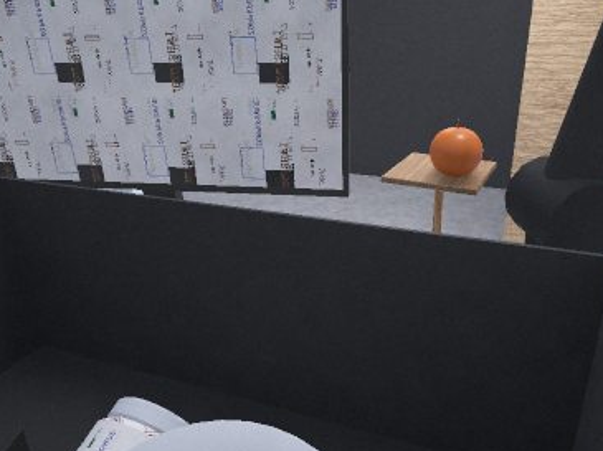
Estimate the distance between the camera and point (139, 172). Use centimeters. The depth is 80.4 cm.
What's the distance to the monitor seen at (149, 45) from the camera position? Use centimeters. Estimated at 72.1 cm.
What's the additional depth of point (220, 157) compared with point (151, 410)? Use centimeters. Roughly 42.1 cm.
Could you estimate how far point (436, 237) is from the camera? Use centimeters. About 38.9 cm from the camera.
Is point (552, 331) nearer to the point the photo was taken from than point (47, 441)? True or false? true
How far is point (151, 410) to point (48, 441)? Use centimeters. Around 23.2 cm, point to point.
Camera distance of point (48, 441)? Use centimeters. Maybe 50.7 cm.
I need the actual distance from the monitor seen at (149, 45) to point (436, 237), not the on-screen one. Use centimeters. My estimate is 52.4 cm.
